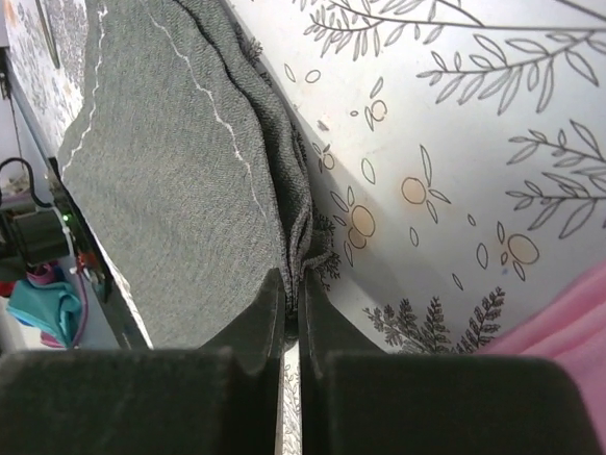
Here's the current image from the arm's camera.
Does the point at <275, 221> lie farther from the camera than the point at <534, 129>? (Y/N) Y.
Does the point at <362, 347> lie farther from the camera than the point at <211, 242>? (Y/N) N.
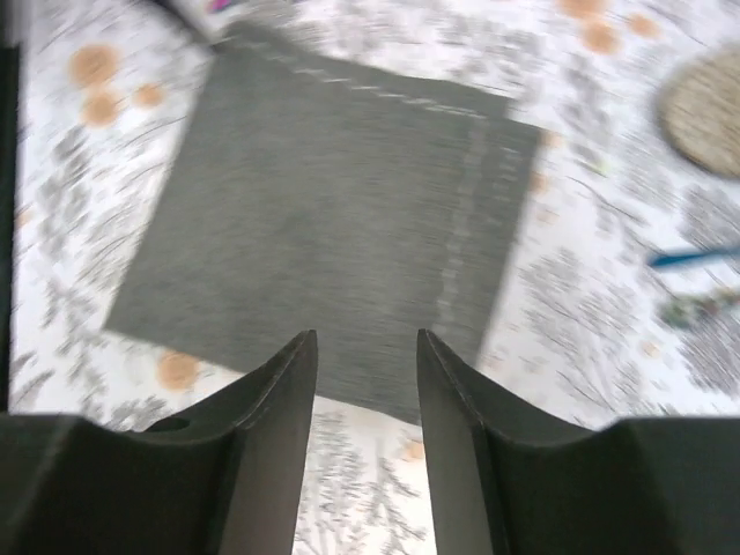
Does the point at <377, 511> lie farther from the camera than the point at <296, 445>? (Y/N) Y.
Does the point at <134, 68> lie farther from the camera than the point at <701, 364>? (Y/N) Y.
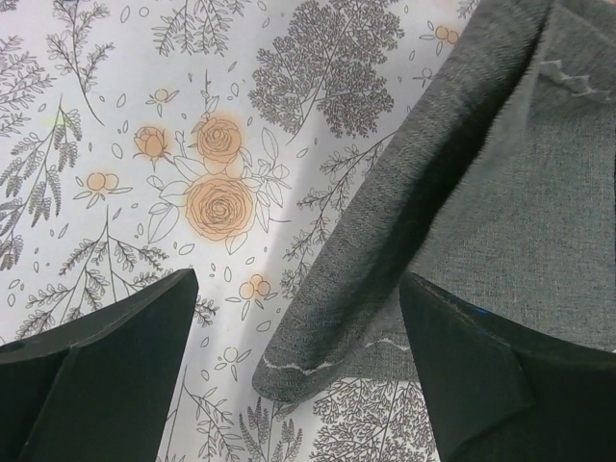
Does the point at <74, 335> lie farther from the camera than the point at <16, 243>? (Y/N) N.
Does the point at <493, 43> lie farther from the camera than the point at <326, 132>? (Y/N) N.
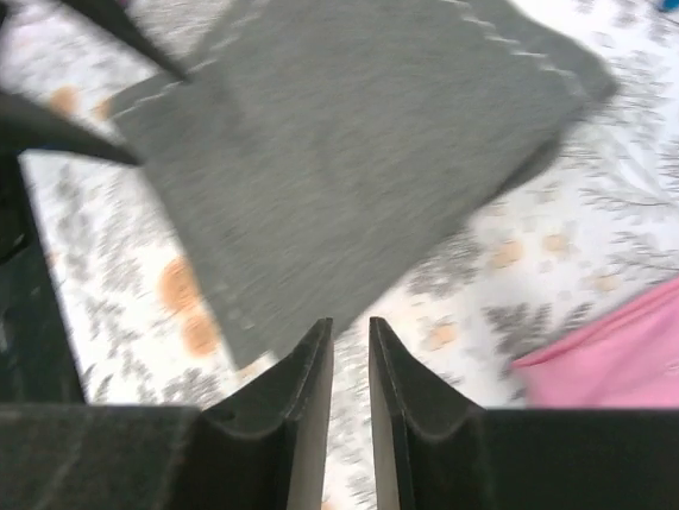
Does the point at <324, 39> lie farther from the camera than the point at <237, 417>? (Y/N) Y.
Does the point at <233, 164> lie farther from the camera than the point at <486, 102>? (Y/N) Y.
